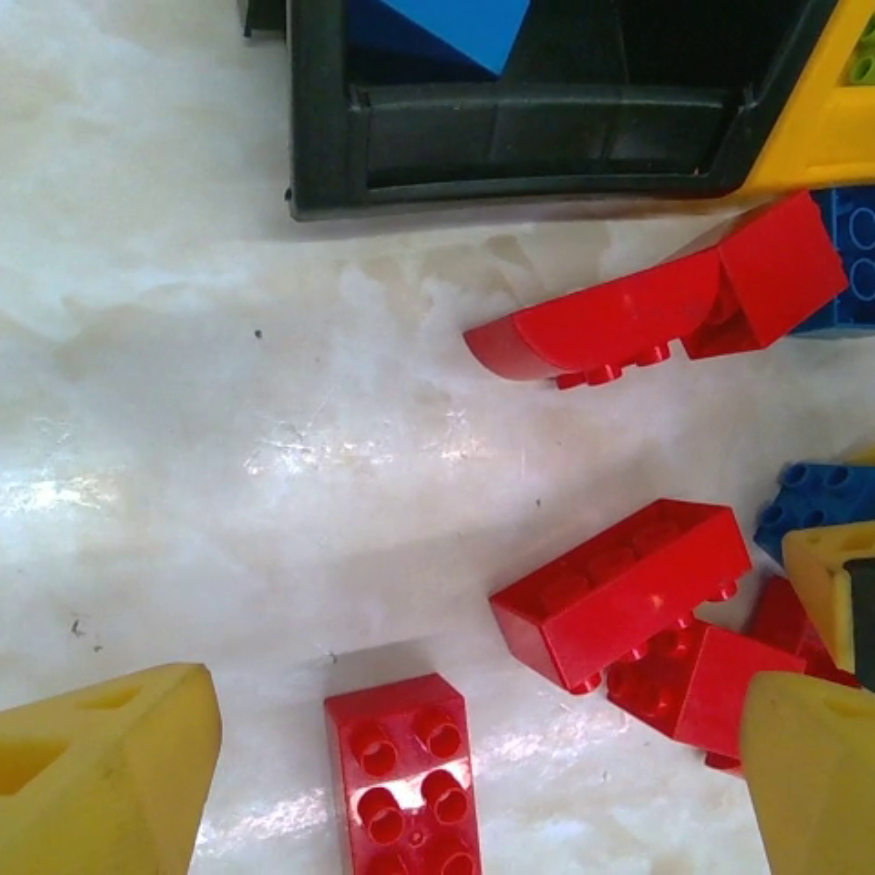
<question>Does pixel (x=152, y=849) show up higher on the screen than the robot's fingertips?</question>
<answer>No.</answer>
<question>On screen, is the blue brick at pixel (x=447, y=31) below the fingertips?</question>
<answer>No.</answer>
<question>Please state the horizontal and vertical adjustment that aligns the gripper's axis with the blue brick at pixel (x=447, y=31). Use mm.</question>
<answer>The gripper should go 8 millimetres to the left and 85 millimetres up.</answer>
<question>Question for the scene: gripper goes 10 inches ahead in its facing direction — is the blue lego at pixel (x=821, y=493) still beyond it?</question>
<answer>no</answer>
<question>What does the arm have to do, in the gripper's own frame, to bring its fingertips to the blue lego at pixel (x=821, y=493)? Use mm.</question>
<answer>The hand-frame displacement from the fingertips to the blue lego at pixel (x=821, y=493) is 106 millimetres to the right, 39 millimetres down and 124 millimetres forward.</answer>
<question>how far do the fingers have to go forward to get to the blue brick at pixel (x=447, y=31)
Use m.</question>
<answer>About 0.112 metres, forward only.</answer>
